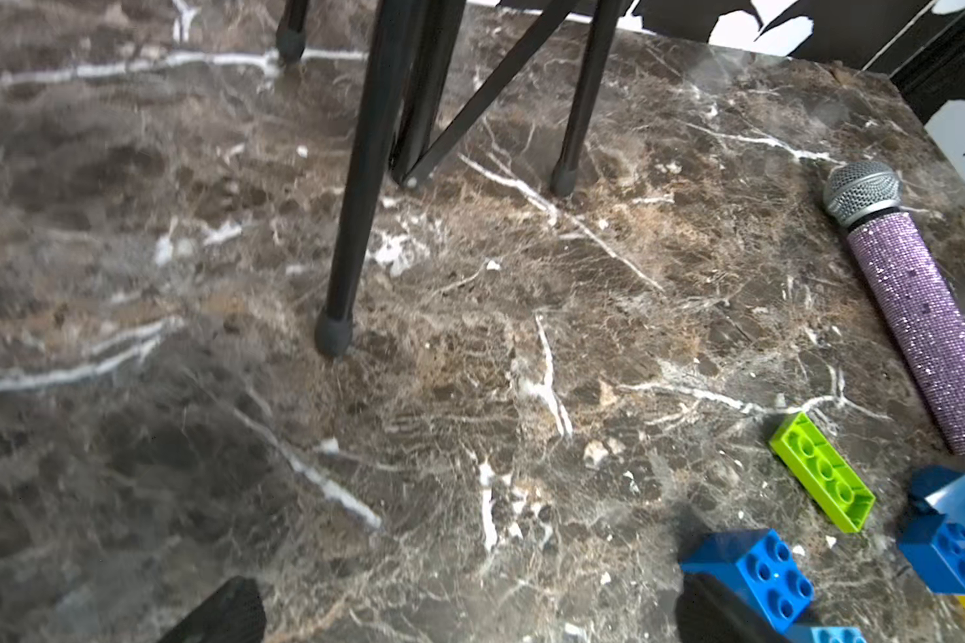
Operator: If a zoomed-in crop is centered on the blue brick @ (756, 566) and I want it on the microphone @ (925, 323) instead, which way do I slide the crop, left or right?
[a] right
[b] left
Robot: a
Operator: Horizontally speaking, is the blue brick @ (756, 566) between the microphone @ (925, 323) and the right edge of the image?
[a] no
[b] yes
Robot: a
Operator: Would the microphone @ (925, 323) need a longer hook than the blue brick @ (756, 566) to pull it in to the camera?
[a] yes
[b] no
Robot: a
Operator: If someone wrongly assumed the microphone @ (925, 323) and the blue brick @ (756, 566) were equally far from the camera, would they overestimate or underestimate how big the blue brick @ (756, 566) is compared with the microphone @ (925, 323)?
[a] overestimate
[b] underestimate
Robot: a
